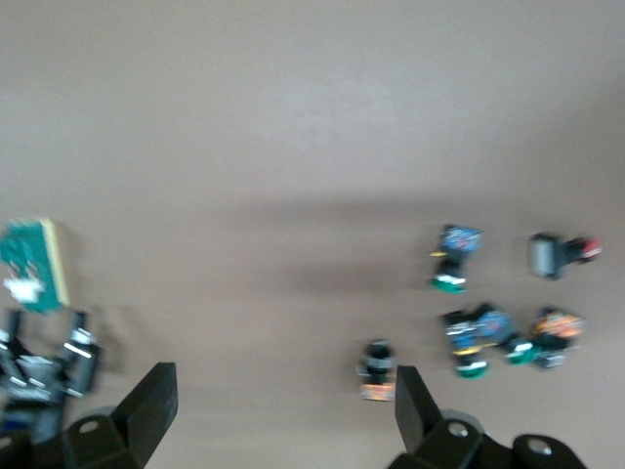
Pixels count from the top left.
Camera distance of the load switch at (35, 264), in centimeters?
48.8
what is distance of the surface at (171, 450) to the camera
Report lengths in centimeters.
57.4
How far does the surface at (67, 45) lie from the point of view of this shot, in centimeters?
45.4
